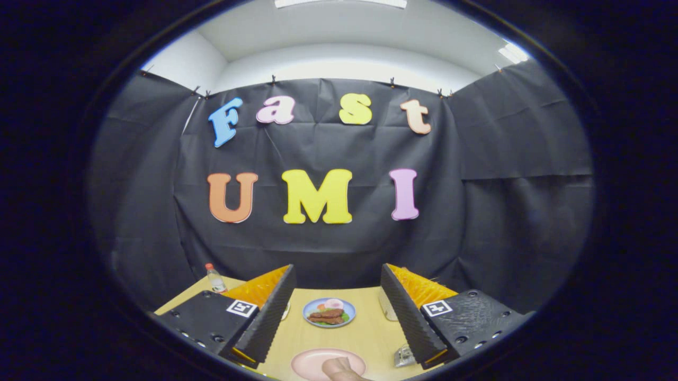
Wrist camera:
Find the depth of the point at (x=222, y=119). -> Approximately 0.796m
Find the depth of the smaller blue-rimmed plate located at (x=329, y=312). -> Approximately 0.476m
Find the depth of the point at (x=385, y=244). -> Approximately 0.828m
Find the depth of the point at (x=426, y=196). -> Approximately 0.894m
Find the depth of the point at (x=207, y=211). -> Approximately 0.716m
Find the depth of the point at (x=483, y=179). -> Approximately 0.695m
